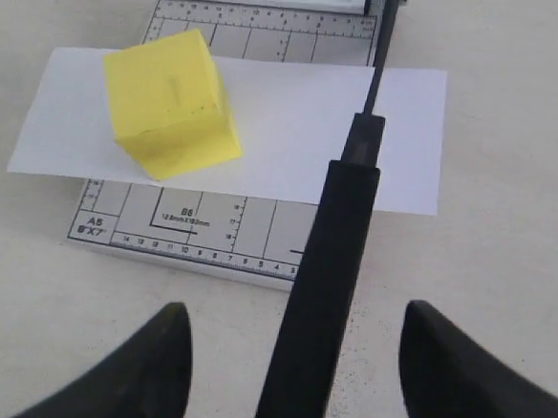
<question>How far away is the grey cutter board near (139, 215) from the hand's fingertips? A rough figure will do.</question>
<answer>It measures 0.21 m.</answer>
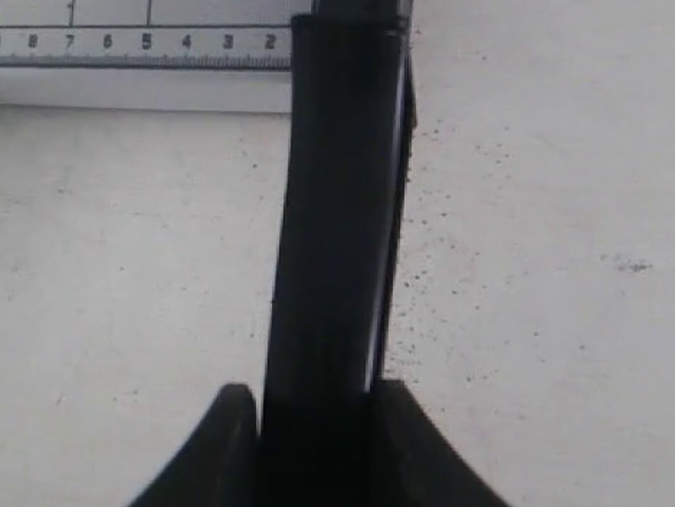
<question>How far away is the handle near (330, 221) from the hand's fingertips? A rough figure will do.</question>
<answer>It measures 0.04 m.</answer>
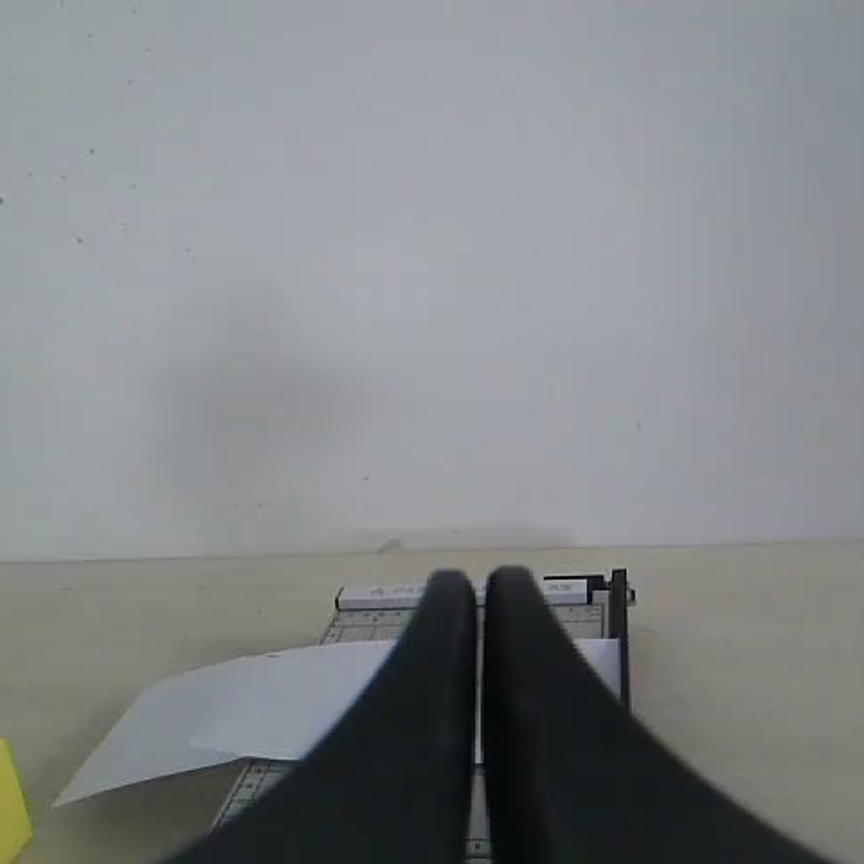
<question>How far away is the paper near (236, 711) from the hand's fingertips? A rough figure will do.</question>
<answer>It measures 0.41 m.</answer>
